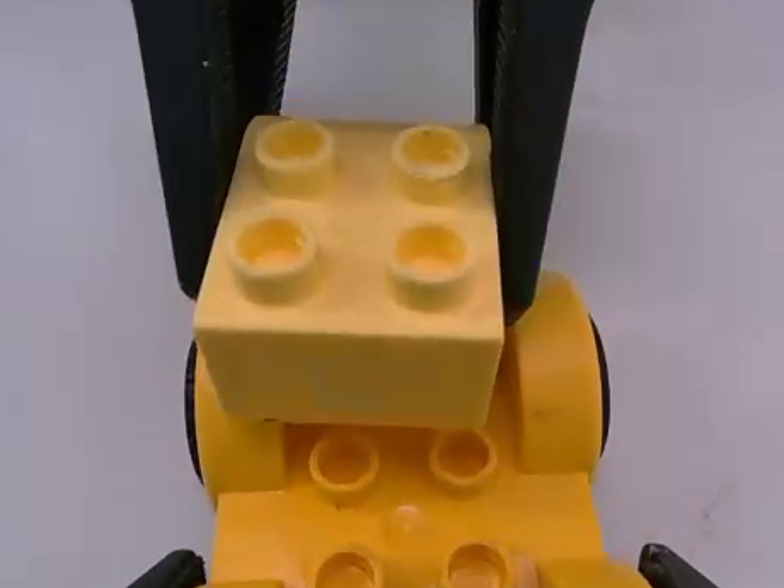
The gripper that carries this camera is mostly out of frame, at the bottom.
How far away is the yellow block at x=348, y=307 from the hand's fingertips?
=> 0.045 metres
